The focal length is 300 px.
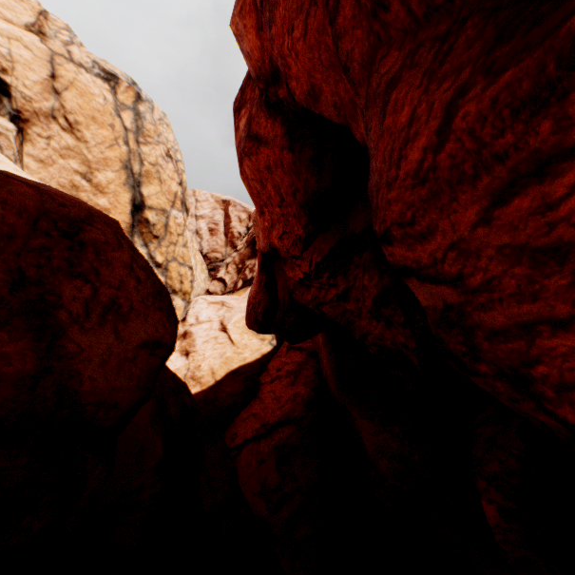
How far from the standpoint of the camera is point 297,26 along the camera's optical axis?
3.02 metres

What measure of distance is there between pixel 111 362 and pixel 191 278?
757 inches

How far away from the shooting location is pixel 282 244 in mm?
8284

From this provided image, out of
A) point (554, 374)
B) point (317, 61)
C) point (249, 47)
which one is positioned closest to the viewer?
point (554, 374)

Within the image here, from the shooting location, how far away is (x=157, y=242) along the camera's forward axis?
2012 cm

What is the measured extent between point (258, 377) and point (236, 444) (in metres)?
4.21

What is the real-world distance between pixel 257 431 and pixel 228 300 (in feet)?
32.5

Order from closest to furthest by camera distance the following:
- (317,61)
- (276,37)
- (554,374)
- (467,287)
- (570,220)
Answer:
(570,220)
(554,374)
(467,287)
(317,61)
(276,37)

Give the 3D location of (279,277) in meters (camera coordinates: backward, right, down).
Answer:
(-10.68, -0.28, -0.34)

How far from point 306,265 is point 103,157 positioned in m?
15.4

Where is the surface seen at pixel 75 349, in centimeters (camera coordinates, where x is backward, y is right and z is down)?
(-393, -274, 80)

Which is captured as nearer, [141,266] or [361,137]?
[361,137]

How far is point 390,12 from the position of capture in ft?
7.18

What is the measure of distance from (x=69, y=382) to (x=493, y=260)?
15.5 feet

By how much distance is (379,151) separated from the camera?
107 inches

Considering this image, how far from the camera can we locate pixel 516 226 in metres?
1.86

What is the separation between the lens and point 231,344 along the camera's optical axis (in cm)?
1999

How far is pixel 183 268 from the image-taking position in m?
22.3

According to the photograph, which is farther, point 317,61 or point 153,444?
point 153,444

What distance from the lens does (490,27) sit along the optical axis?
67.7 inches

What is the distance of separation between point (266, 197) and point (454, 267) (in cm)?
524

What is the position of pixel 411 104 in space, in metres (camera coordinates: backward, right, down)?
(-2.18, 0.89, -1.32)

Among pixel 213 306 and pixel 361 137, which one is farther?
pixel 213 306
